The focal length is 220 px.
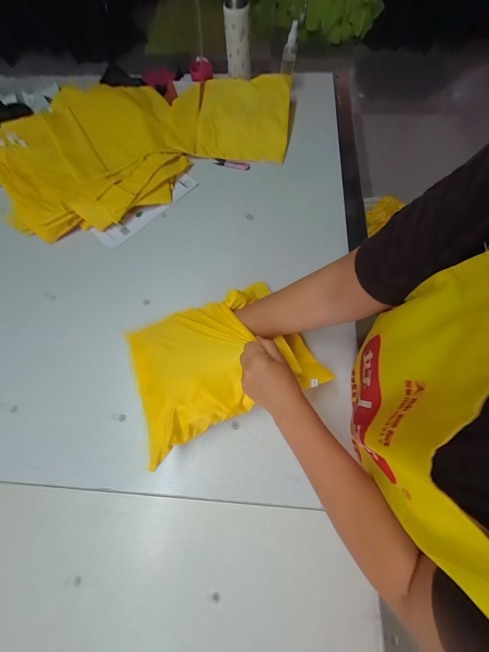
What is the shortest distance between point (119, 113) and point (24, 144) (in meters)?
0.26

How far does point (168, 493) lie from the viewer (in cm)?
39.0

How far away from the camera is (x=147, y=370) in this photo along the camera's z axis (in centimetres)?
38.3

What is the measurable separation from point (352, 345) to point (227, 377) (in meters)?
0.25

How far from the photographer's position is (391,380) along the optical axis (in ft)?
0.73

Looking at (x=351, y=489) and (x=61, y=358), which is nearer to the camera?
(x=351, y=489)

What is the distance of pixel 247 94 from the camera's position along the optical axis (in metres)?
0.65

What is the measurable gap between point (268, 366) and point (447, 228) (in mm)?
218

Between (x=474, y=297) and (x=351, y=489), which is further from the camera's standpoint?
(x=351, y=489)

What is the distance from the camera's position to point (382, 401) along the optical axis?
0.23m

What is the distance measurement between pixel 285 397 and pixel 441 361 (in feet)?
0.54

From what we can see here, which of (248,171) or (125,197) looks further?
(248,171)

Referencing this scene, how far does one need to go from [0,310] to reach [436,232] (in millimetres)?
807

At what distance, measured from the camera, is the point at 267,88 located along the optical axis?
0.63 m

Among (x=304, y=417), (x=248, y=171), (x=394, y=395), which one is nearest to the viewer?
(x=394, y=395)

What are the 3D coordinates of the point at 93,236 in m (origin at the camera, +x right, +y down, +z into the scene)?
(-0.381, -0.225, 0.564)

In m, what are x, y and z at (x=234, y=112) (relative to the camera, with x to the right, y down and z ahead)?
(-0.028, -0.573, 0.599)

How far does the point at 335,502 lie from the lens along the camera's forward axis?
24.1cm

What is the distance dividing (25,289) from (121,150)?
0.43m

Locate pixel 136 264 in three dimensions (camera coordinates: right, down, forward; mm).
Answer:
(-292, -166, 607)

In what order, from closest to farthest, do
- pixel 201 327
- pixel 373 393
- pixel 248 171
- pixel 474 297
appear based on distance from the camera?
1. pixel 474 297
2. pixel 373 393
3. pixel 201 327
4. pixel 248 171

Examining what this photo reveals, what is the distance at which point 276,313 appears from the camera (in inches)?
13.36

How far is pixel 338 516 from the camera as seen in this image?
238 mm
